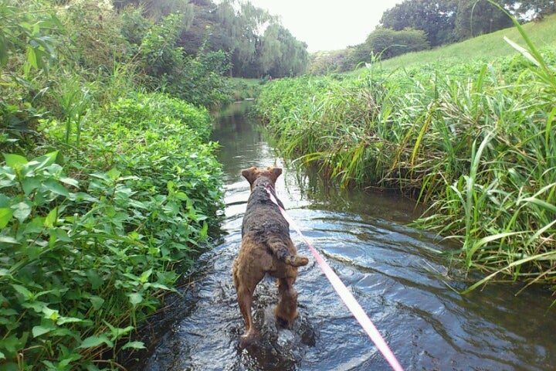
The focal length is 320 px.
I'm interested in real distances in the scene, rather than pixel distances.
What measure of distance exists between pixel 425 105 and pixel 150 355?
4.73 meters

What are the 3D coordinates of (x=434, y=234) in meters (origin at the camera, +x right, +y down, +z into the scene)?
(1.90, 0.60, 3.95)

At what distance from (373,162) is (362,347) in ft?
12.8

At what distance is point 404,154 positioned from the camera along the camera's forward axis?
5.20m

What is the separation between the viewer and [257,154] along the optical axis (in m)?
9.52

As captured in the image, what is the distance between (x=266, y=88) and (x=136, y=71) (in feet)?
43.7

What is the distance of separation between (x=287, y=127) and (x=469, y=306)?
19.8 feet

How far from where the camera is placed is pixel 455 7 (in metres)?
46.8

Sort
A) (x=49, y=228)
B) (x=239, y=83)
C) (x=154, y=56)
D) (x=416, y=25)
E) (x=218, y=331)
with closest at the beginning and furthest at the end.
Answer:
(x=49, y=228), (x=218, y=331), (x=154, y=56), (x=239, y=83), (x=416, y=25)

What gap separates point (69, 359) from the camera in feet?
5.23

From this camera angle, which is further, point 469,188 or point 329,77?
point 329,77

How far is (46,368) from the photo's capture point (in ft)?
5.51

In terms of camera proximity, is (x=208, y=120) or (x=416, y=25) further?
(x=416, y=25)

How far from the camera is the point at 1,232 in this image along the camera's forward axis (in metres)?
1.69

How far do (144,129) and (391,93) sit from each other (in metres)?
4.48

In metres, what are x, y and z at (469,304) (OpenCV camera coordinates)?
(1.57, 0.98, 2.66)

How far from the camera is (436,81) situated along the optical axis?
15.6ft

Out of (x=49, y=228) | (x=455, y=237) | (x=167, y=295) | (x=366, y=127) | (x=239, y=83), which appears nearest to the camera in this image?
(x=49, y=228)

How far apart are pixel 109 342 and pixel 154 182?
208cm

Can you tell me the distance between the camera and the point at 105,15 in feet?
26.9

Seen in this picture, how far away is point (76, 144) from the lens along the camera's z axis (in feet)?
10.3

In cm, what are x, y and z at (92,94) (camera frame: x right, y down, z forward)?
(-305, -149, 533)

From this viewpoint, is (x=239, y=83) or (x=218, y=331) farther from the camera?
(x=239, y=83)
